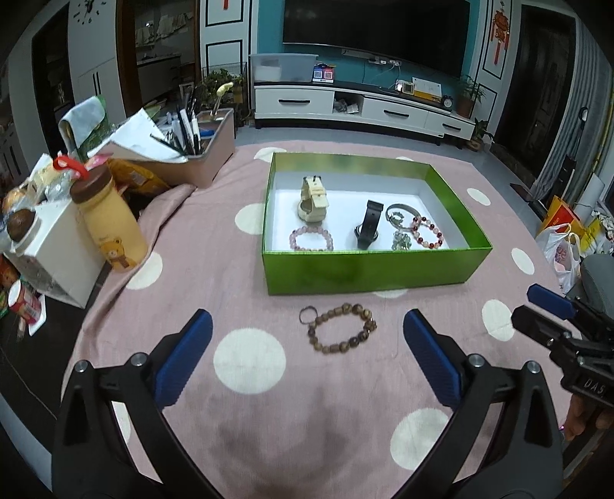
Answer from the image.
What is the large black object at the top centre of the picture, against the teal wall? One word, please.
Television

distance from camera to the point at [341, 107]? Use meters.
1.658 metres

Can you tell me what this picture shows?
A robot gripper reaches over a pink polka-dot tablecloth holding a bracelet, a ring and an open box of watches and bracelets, with a living room behind.

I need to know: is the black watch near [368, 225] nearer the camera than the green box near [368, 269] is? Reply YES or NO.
NO

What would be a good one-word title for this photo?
Accessories

